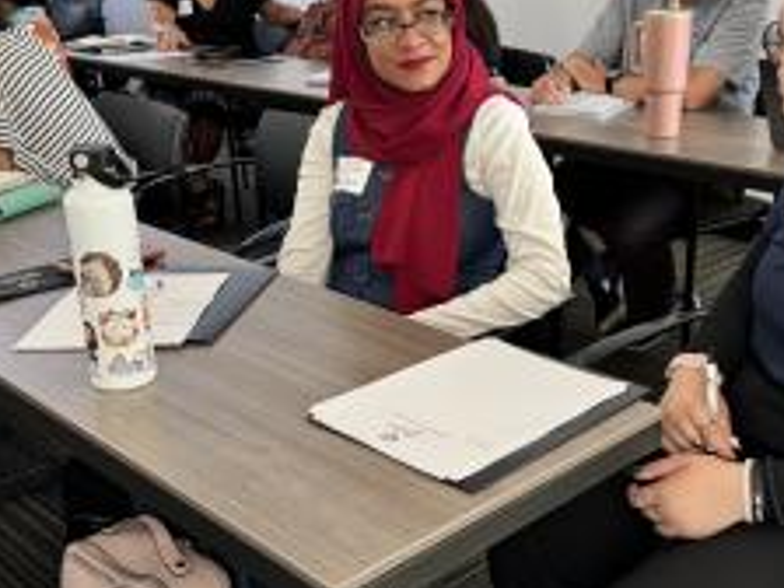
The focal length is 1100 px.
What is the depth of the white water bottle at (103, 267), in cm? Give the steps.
Endpoints: (90, 145), (126, 390)
True size: about 26.3 cm
Size in pixels = sqrt((126 - 90)^2 + (390 - 145)^2) = 248 px
Distance = focal length * true size / size in pixels = 1100 * 26.3 / 248 = 116.7 cm
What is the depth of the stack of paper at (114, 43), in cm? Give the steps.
Endpoints: (64, 45), (154, 42)
True size: about 36.6 cm
Size in pixels = sqrt((154 - 64)^2 + (45 - 42)^2) = 90 px
Distance = focal length * true size / size in pixels = 1100 * 36.6 / 90 = 447.3 cm
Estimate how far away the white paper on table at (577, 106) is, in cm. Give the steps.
Endpoints: (537, 104), (623, 114)
True size: about 21.2 cm
Size in pixels = sqrt((623 - 537)^2 + (114 - 104)^2) = 87 px
Distance = focal length * true size / size in pixels = 1100 * 21.2 / 87 = 268.0 cm
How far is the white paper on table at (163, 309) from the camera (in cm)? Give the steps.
Endpoints: (14, 349), (229, 274)
True size: about 30.0 cm
Size in pixels = sqrt((229 - 14)^2 + (349 - 274)^2) = 228 px
Distance = focal length * true size / size in pixels = 1100 * 30.0 / 228 = 144.7 cm
